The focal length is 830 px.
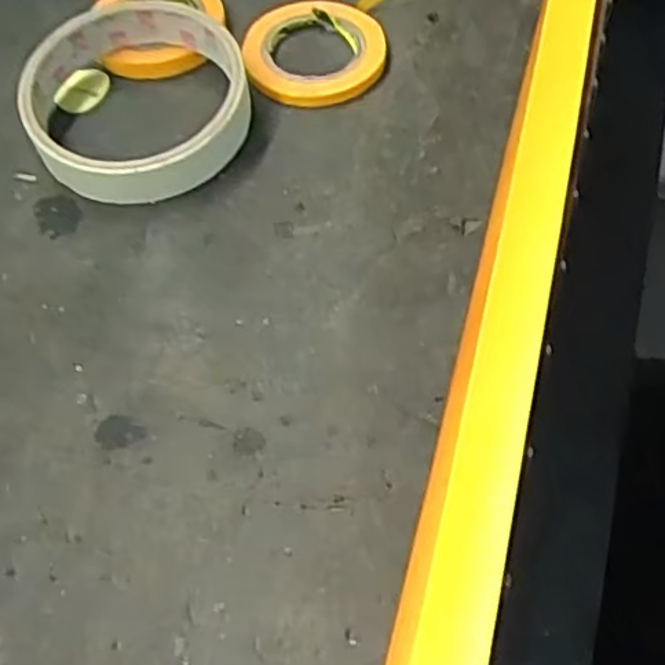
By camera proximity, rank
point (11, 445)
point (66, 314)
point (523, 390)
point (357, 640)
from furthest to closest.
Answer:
point (66, 314) > point (11, 445) > point (357, 640) > point (523, 390)

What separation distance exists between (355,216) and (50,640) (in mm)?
170

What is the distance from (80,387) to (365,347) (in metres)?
0.093

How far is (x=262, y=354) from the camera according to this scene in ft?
0.889

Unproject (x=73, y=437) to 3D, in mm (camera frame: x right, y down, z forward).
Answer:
(-81, 33, 257)

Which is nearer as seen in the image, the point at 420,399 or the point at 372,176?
the point at 420,399

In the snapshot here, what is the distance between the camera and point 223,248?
0.980 ft

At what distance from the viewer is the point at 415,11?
35.6cm

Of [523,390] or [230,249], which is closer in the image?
[523,390]

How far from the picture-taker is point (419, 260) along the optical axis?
0.290 metres

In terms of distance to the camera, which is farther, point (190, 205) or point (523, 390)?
point (190, 205)

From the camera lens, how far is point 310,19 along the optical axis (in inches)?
14.05

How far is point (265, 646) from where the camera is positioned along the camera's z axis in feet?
0.727

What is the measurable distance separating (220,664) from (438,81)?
235 millimetres

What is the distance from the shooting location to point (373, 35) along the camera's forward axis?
0.347 m

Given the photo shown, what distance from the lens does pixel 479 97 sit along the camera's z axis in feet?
1.098

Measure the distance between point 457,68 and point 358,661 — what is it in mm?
240

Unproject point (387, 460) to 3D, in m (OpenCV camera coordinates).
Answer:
(0.017, 0.039, 0.250)

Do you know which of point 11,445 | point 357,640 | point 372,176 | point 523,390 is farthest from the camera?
point 372,176

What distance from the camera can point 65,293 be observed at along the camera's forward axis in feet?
0.940

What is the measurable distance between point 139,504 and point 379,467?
7.2cm

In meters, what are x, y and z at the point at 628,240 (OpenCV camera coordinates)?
(0.100, -0.031, 0.282)

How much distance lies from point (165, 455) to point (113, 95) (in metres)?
0.170
